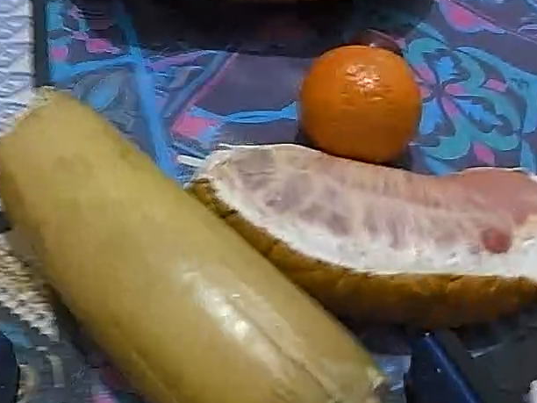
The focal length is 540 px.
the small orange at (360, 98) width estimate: 4 cm
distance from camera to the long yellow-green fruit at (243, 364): 9 cm
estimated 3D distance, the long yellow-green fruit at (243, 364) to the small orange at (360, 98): 8 cm
